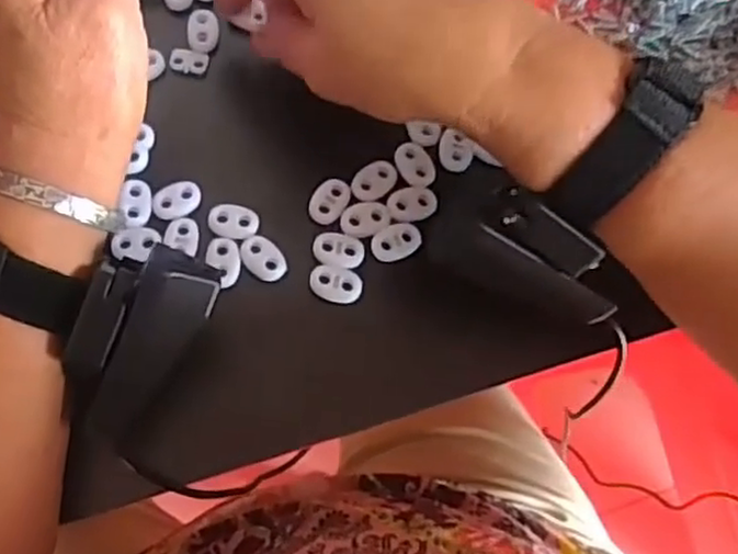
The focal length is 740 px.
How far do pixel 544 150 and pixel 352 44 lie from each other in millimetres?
77

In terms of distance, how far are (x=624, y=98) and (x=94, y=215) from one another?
185 mm

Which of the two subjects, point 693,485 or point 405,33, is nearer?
point 405,33

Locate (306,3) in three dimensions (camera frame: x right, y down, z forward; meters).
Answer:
(-0.025, -0.104, 0.279)

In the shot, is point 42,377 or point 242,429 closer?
point 42,377

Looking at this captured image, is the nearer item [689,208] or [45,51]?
[45,51]

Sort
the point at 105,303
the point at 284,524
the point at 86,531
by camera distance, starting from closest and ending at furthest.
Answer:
the point at 105,303 → the point at 284,524 → the point at 86,531

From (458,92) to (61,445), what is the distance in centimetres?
19.5

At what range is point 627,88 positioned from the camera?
26.7 centimetres

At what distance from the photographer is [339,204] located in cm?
34.1

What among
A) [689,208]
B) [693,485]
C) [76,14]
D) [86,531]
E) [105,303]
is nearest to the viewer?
[76,14]

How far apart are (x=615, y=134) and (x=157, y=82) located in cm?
20.5

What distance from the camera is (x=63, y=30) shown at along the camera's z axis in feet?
0.71

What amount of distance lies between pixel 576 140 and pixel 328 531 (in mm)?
219

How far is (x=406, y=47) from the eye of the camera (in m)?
0.27

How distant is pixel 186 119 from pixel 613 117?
18.7 centimetres

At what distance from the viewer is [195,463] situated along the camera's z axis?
322 mm

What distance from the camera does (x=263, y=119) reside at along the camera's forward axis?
1.166ft

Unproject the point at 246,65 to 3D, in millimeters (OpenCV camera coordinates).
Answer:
(-62, -105, 359)

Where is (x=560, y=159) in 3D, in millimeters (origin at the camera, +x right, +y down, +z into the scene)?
(63, -41, 271)

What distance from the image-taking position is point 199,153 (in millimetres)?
342

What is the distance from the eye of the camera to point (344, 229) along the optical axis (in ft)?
1.11

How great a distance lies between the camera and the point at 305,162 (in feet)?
1.15
